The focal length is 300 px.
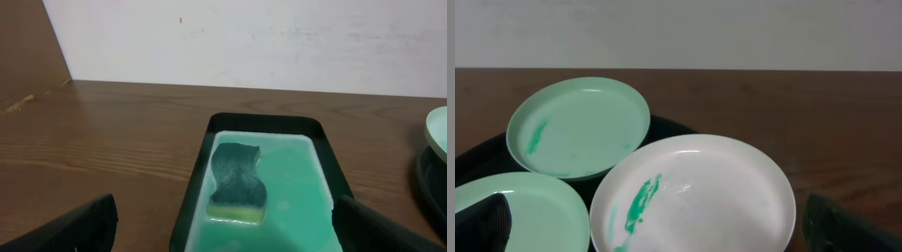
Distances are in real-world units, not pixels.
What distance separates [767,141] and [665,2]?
0.315m

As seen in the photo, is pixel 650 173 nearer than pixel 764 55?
Yes

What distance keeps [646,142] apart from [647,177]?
0.235ft

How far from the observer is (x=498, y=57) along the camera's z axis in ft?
1.990

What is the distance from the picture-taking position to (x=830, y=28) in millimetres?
556

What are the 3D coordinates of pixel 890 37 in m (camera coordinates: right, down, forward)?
(0.383, -0.162, 0.563)

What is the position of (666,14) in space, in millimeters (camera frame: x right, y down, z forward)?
(-24, -211, 549)

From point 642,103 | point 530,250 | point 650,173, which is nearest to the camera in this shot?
point 530,250

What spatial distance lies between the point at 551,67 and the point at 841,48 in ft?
1.912

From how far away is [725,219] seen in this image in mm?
282

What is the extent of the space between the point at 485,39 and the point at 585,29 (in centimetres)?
22.8

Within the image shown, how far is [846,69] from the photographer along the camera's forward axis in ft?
1.961

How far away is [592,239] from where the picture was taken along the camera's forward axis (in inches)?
9.86

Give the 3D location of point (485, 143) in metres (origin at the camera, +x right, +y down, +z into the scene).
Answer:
(-0.252, 0.024, 0.365)

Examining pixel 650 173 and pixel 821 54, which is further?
pixel 821 54

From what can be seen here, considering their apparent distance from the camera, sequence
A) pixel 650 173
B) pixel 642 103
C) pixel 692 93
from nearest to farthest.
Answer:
pixel 650 173
pixel 642 103
pixel 692 93

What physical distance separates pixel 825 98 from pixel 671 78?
0.267 meters

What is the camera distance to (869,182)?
0.345 m

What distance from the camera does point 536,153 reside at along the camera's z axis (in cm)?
35.5

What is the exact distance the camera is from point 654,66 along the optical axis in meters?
0.607

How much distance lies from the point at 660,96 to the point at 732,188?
0.249m

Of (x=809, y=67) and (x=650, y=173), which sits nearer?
(x=650, y=173)

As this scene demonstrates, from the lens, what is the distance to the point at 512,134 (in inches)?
14.02
